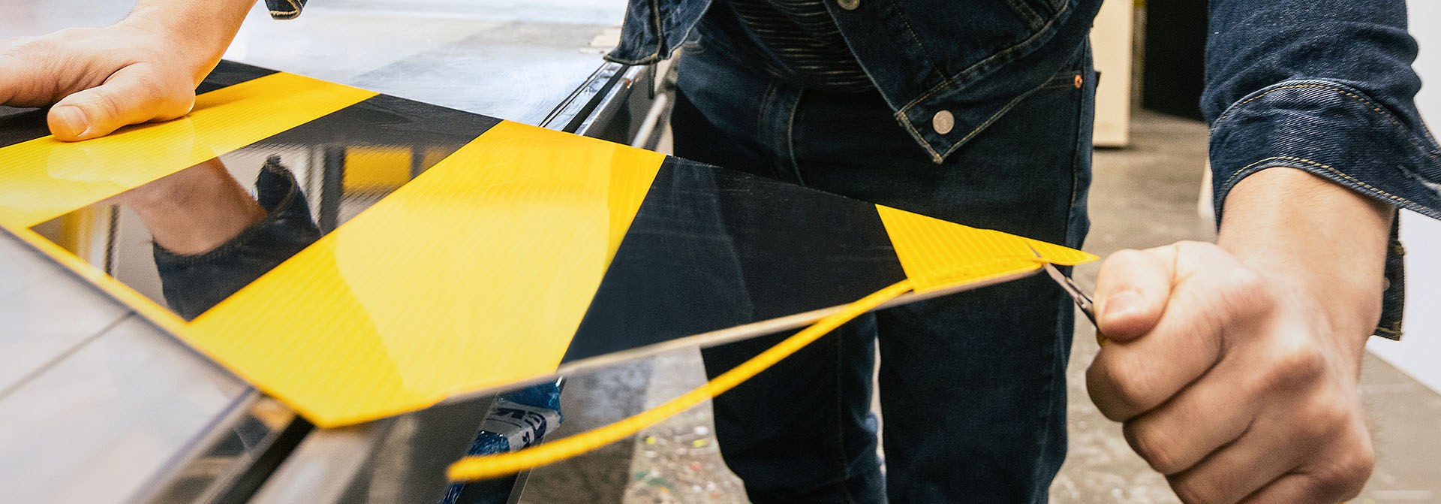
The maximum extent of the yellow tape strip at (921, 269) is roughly 340 millimetres.
